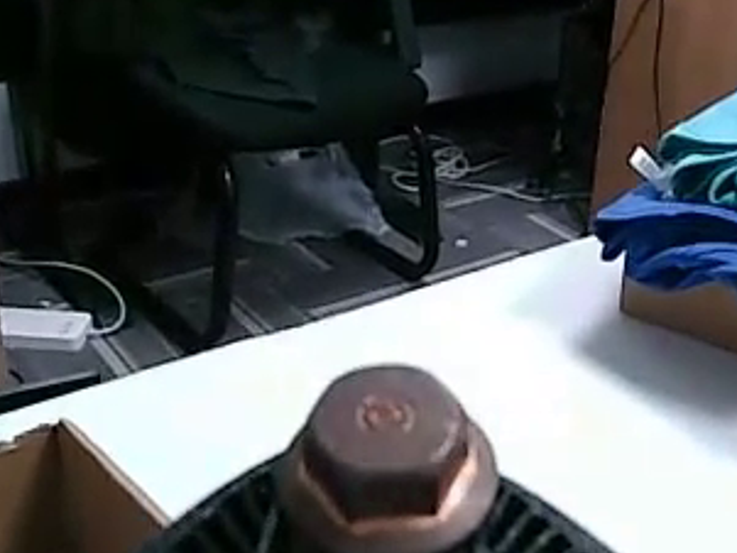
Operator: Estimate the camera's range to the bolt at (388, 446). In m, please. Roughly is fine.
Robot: About 0.11 m.
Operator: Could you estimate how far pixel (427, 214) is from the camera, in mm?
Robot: About 1700 mm.
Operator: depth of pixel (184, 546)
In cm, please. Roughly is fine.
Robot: About 11 cm.
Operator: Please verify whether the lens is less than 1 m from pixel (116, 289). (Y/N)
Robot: N.
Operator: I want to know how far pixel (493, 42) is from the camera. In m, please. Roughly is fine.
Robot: About 2.23 m.
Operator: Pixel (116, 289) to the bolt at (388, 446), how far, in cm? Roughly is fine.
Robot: About 156 cm.
